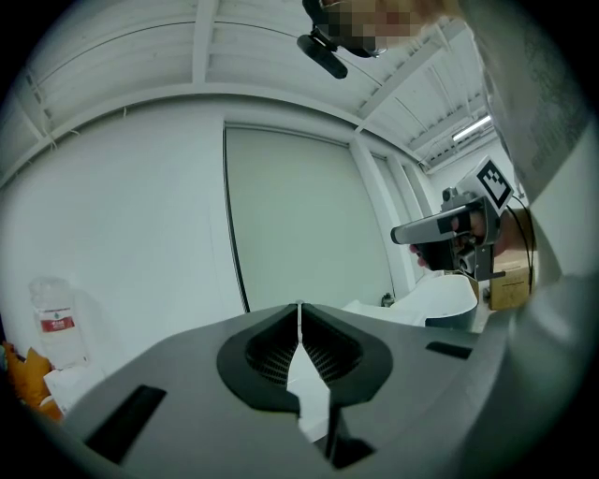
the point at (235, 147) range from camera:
1010 mm
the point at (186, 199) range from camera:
644 mm
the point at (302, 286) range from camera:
955 mm
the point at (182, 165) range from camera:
664 mm
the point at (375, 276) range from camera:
1295 mm
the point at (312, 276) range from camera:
1005 mm
